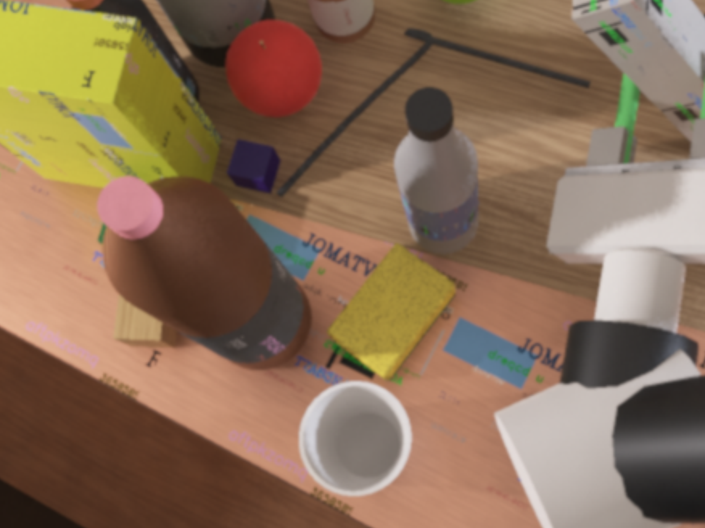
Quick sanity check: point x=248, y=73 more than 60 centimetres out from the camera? yes
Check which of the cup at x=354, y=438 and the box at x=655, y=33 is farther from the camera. the cup
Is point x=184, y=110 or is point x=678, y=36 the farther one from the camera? point x=184, y=110
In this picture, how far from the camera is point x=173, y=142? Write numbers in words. seventy-four centimetres
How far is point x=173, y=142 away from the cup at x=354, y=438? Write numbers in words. twenty-eight centimetres
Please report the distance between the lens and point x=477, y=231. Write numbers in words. seventy-nine centimetres
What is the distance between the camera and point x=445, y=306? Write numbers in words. seventy-seven centimetres
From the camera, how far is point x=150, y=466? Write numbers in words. one hundred fifty centimetres
